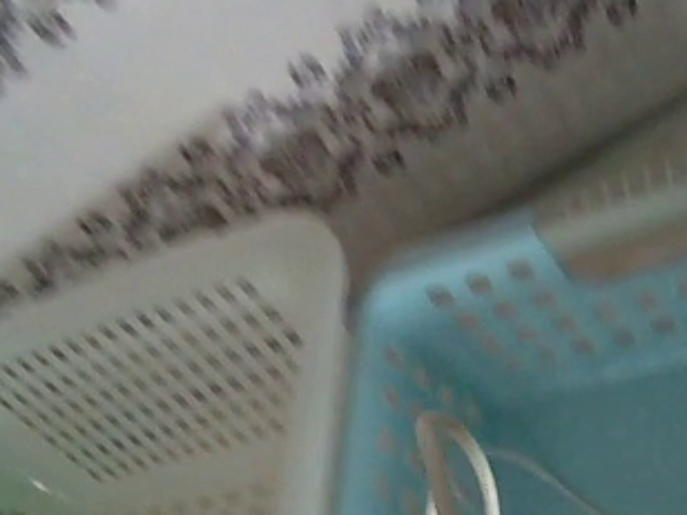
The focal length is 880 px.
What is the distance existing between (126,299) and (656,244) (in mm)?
196

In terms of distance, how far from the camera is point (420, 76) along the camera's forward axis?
0.367 m

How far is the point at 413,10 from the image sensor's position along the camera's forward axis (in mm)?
346

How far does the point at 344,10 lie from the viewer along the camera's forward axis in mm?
343

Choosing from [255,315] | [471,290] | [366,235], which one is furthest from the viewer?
[366,235]

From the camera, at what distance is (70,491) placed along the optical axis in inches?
17.20

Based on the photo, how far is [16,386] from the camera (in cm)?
39.7

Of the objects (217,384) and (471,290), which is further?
(217,384)

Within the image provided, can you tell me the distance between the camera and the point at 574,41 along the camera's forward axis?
14.25 inches

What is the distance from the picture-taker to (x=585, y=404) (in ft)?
0.990

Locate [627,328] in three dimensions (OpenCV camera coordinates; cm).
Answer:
(9.4, 2.4, 28.2)

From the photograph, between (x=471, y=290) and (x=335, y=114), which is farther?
(x=335, y=114)

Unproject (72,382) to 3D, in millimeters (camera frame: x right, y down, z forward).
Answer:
(-113, 53, 387)

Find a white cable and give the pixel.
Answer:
(442, 493)

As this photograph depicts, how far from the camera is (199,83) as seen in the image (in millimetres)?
359

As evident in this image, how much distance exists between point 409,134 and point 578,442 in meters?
0.158

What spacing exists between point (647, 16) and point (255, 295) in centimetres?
20.0

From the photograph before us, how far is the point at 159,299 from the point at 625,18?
220 mm
